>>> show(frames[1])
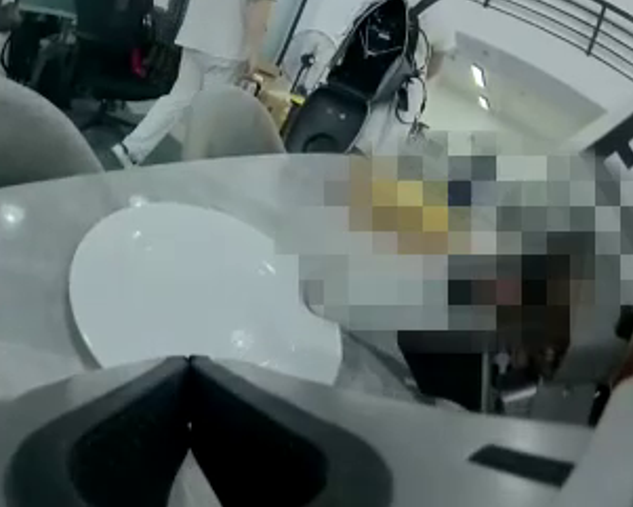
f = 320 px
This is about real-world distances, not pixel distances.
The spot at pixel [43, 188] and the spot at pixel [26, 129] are 5 cm apart.
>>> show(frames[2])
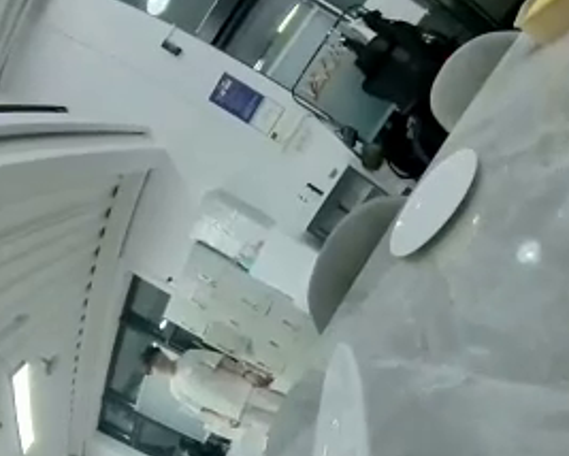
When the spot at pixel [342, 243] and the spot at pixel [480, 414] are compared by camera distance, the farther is the spot at pixel [342, 243].
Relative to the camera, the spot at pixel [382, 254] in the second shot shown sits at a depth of 46 cm.
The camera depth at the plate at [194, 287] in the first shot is 17 cm.
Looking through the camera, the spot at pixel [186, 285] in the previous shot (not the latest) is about 17 cm away.
